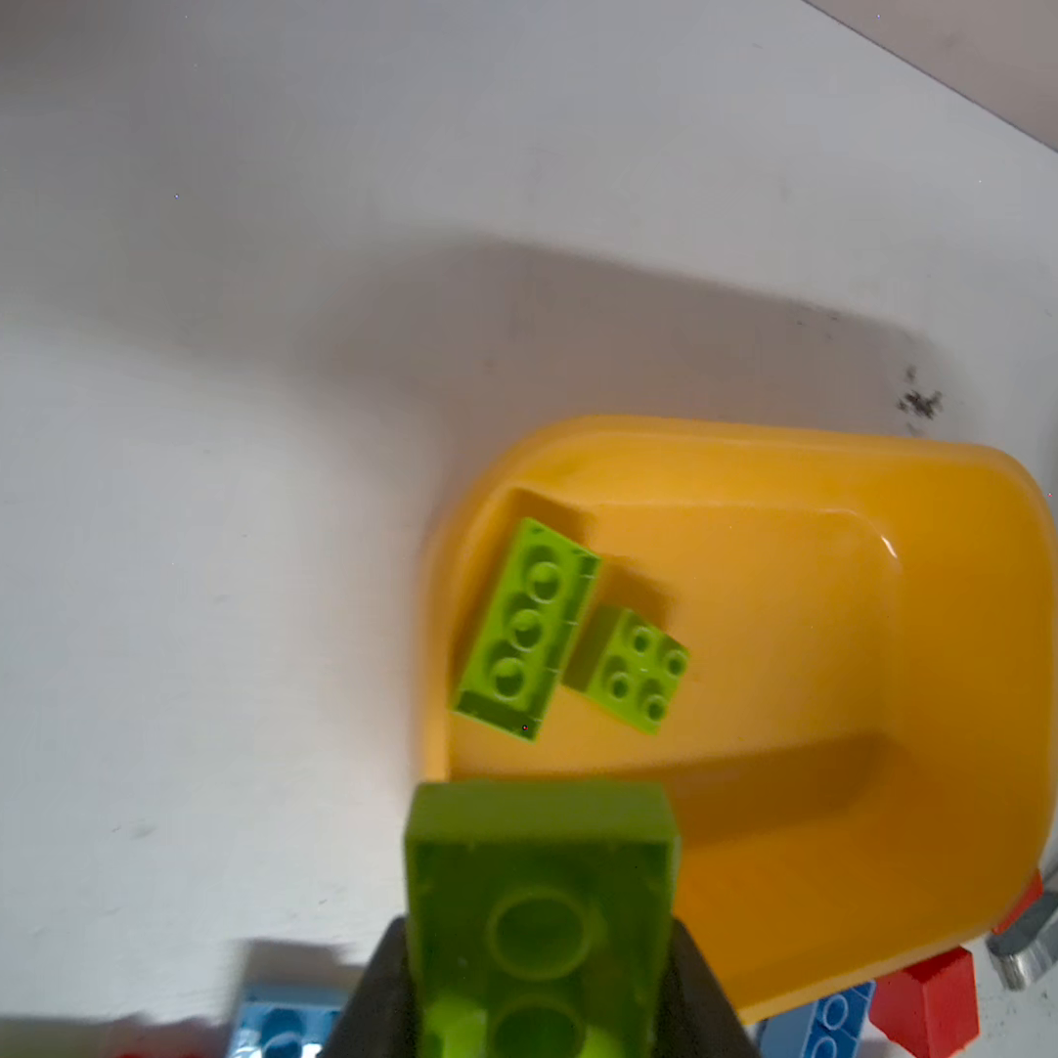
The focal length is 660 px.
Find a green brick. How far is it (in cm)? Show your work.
Pixel: (544, 843)
Edges: (410, 976), (663, 976)
Size in the image = 663 - 410 = 253 px
Physical size ≈ 2.9 cm
Depth = focal length * physical size / size in the image = 660 * 2.9 / 253 = 7.6 cm
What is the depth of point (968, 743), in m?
0.274
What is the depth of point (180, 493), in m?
0.191
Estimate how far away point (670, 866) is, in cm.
7.4
